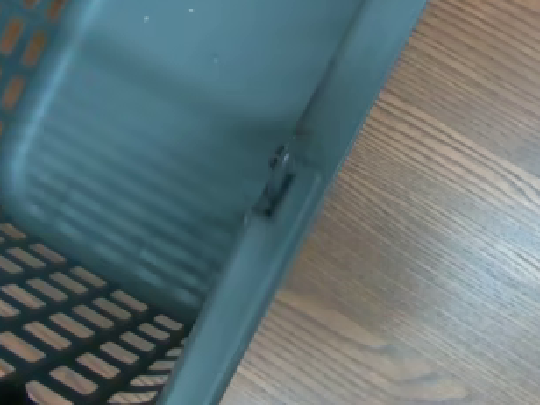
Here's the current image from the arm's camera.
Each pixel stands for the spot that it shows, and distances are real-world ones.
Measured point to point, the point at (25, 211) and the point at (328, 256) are 25.1 centimetres apart.
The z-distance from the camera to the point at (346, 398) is 42.6 centimetres.
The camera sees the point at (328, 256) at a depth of 43.3 centimetres.
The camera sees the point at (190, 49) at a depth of 46.1 centimetres.
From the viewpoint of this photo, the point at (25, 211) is 48.5 centimetres away.
